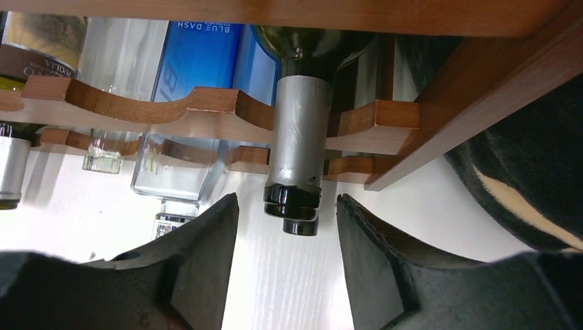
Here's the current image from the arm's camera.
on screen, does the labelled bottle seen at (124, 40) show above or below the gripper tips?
above
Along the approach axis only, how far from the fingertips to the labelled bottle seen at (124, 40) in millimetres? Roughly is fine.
about 188 mm
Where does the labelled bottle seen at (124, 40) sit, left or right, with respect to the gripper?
left
